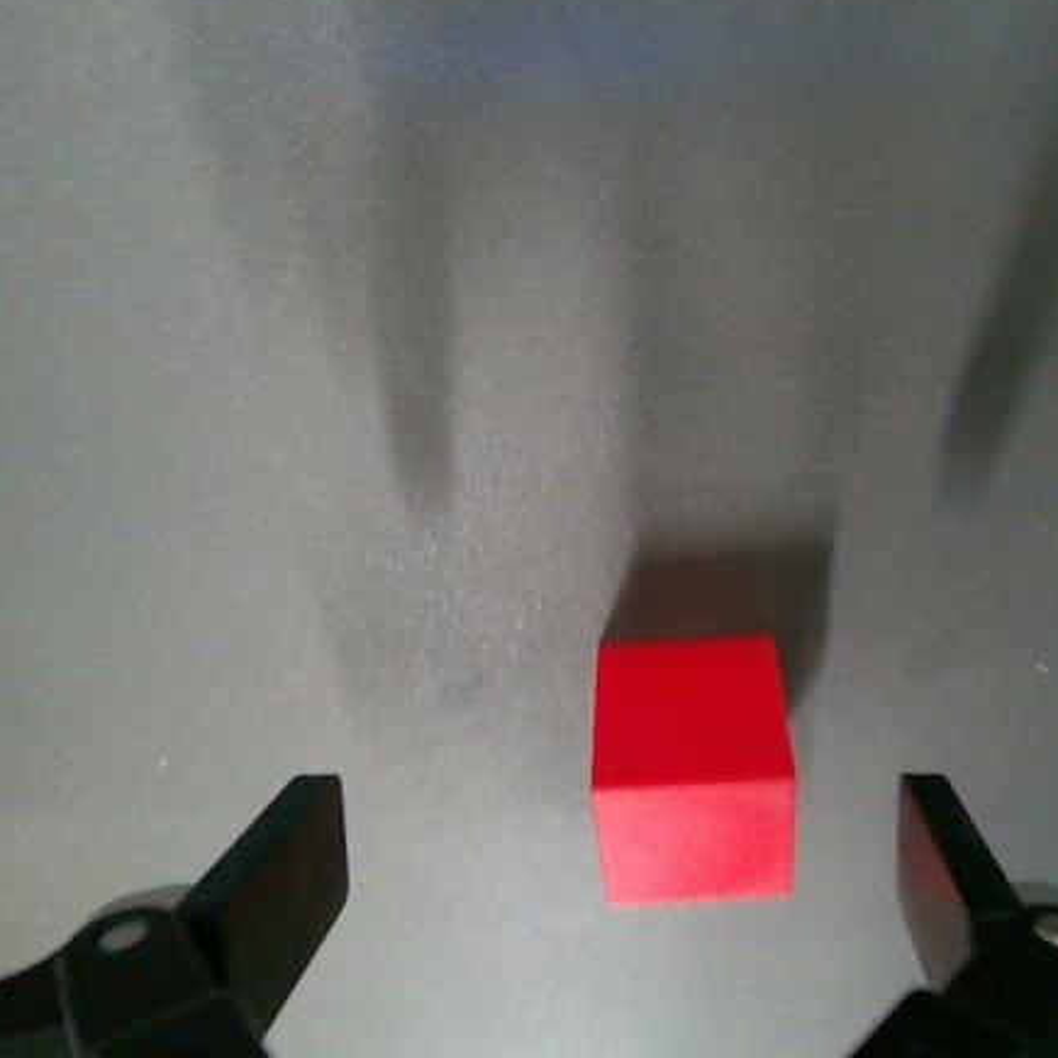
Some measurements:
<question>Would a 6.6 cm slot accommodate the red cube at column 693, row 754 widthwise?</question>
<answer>Yep.</answer>
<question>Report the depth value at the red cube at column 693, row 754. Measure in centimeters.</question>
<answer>16.4 cm.</answer>
